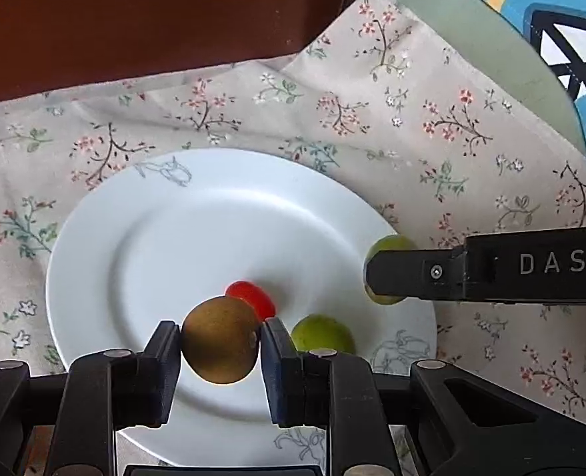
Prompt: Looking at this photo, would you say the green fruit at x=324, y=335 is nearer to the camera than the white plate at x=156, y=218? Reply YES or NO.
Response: YES

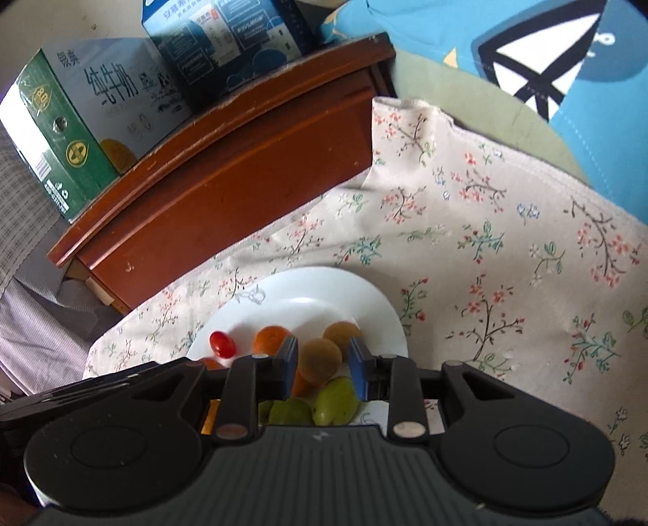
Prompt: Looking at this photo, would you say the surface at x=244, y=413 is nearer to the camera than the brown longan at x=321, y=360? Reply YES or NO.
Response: YES

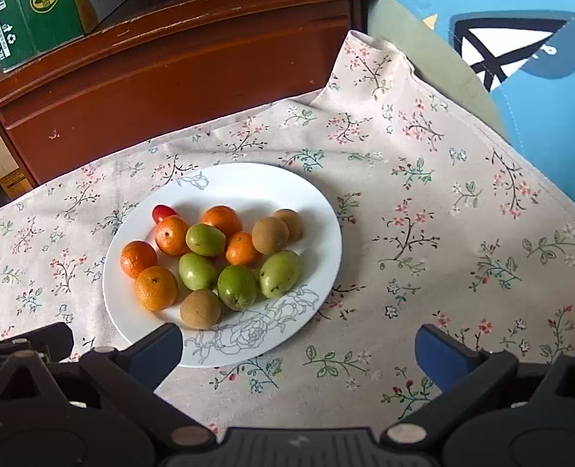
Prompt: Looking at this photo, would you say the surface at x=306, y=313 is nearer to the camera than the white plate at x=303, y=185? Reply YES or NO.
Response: YES

